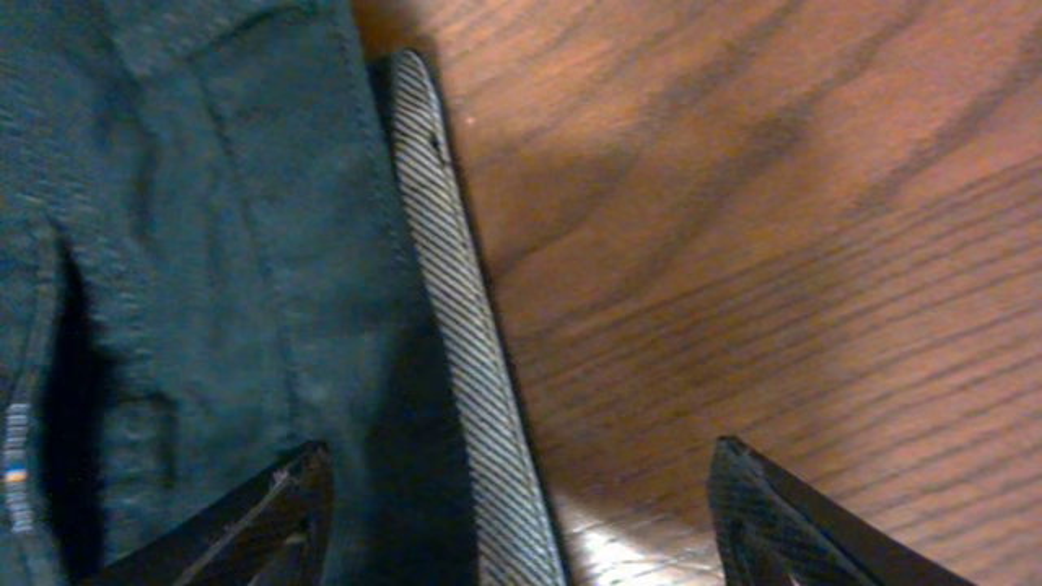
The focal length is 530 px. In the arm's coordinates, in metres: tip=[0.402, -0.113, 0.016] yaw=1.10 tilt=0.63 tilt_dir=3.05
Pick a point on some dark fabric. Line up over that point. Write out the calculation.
Dark fabric: pixel (245, 342)
Going straight down, the gripper lands at: (541, 464)
Error right in the image ≈ -0.068 m
Error up in the image ≈ 0.027 m
Image right, in the arm's axes = (cos(yaw), sin(yaw)) = (cos(1.10), sin(1.10)) = (0.454, 0.891)
Image up, in the arm's axes = (-sin(yaw), cos(yaw)) = (-0.891, 0.454)
Move = error right * image right + error up * image up = -0.068 * (0.454, 0.891) + 0.027 * (-0.891, 0.454) = (-0.055, -0.048) m
Target = tip + move = (0.402, -0.113) + (-0.055, -0.048) = (0.347, -0.161) m
Length of the move = sqrt((-0.055)^2 + (-0.048)^2) = 0.073 m
Already lined up (within 0.02 m)? 0.073 >= 0.02, so no
